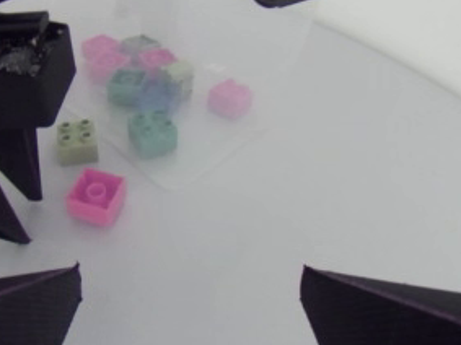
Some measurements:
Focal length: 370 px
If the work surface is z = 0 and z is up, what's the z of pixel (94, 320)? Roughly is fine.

About 0 in.

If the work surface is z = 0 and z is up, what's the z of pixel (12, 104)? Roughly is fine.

About 5 in.

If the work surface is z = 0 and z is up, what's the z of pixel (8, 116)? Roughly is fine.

About 5 in.

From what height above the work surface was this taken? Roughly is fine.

About 8 in.

